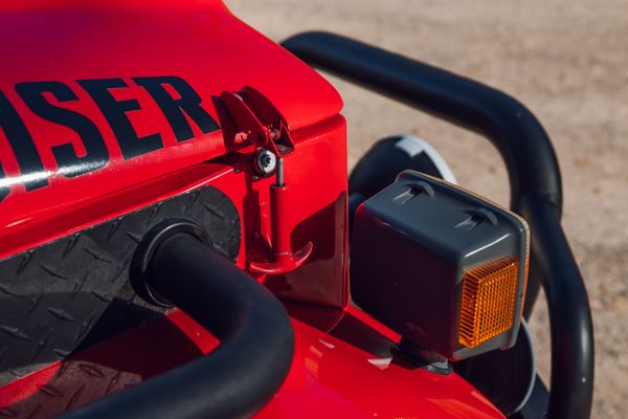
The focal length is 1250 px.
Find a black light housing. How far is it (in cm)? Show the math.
Location: (441, 265)
Edges: (367, 200), (516, 334)
Size in the image = √((516 − 367)² + (334 − 200)²) = 200 px
Real size ≈ 13.9 cm
Depth = focal length × real size / size in the image = 1250 × 13.9 / 200 = 86.9 cm
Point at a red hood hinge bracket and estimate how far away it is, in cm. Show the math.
Location: (278, 145)
Edges: (249, 86), (289, 270)
Size in the image = √((289 − 249)² + (270 − 86)²) = 188 px
Real size ≈ 13.9 cm
Depth = focal length × real size / size in the image = 1250 × 13.9 / 188 = 92.4 cm
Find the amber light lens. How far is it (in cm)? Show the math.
Location: (488, 301)
Edges: (470, 347), (505, 258)
Size in the image = √((505 − 470)² + (347 − 258)²) = 96 px
Real size ≈ 6.6 cm
Depth = focal length × real size / size in the image = 1250 × 6.6 / 96 = 85.9 cm
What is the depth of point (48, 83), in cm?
86.6
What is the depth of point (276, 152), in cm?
91.0
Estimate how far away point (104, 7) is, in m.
0.974
